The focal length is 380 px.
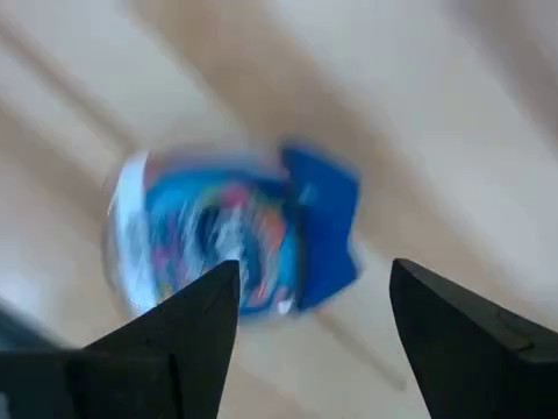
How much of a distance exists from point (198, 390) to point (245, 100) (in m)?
0.12

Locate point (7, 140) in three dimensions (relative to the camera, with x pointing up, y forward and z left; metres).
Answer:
(0.028, 0.155, 0.111)

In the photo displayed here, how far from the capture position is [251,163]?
162mm

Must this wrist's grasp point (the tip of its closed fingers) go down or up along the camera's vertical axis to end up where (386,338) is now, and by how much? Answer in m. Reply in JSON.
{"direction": "down", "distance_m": 0.048}

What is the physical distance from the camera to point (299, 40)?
15.0cm

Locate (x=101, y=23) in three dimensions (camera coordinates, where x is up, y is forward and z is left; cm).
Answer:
(7.1, 14.4, 6.8)

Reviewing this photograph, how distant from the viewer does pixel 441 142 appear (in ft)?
0.54

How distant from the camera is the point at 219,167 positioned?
0.16 meters

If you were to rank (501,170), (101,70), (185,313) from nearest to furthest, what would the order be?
(185,313), (101,70), (501,170)

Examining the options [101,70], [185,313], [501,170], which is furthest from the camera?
[501,170]

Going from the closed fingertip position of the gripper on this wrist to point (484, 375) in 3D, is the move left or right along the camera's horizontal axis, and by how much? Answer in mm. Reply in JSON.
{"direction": "right", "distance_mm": 23}

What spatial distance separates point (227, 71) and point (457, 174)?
0.362 ft

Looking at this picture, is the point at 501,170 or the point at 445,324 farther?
the point at 501,170

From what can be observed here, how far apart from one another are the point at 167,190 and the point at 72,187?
0.04 m

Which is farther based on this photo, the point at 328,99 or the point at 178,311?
the point at 328,99

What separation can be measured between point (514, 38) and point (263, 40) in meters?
0.10

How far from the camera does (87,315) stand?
7.14 inches

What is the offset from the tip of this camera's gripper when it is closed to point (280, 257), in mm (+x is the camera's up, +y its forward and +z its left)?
(-2, 55, 11)

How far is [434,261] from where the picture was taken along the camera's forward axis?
18.3 centimetres

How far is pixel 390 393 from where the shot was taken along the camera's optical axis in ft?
0.68

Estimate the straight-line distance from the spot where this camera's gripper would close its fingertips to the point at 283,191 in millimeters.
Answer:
59

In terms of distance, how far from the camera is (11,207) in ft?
0.54

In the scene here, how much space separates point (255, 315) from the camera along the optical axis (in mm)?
171

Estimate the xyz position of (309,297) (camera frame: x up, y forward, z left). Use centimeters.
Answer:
(-4.0, 17.3, -1.4)

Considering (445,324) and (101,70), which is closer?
(445,324)

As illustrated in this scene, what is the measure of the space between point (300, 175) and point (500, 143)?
3.59 inches

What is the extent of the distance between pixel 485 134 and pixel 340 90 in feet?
0.22
